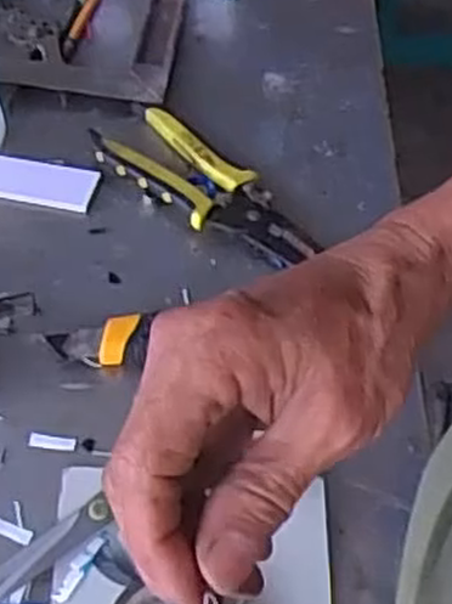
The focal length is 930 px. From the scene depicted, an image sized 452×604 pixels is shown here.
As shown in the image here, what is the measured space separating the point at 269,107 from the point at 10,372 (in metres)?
0.258

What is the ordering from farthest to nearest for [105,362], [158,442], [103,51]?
[103,51] → [105,362] → [158,442]

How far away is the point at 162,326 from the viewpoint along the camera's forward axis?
30.4 cm

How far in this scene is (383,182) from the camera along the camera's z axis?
0.617 metres

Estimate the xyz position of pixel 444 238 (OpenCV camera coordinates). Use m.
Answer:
(0.072, -0.021, 0.317)

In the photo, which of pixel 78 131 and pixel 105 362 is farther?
pixel 78 131

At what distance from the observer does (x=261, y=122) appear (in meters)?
0.637

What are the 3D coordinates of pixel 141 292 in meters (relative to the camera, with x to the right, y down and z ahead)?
(-0.051, -0.006, 0.559)

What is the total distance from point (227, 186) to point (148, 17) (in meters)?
0.168

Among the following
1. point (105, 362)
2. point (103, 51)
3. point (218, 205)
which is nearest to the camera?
point (105, 362)

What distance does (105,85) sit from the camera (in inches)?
24.90

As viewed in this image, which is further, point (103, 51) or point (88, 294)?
point (103, 51)

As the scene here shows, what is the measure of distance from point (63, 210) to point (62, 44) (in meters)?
0.138

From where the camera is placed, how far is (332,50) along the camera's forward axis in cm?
67.8

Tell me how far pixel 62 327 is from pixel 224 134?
177mm

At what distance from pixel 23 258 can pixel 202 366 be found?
0.319m

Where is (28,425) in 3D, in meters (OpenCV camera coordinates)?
(-0.110, 0.069, 0.513)

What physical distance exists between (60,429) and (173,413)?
0.255m

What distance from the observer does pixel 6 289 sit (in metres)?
0.552

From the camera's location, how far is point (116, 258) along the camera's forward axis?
0.570 m

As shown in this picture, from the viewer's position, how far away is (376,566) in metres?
0.480

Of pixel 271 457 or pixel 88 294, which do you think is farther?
pixel 88 294

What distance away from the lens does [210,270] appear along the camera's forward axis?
1.871 ft
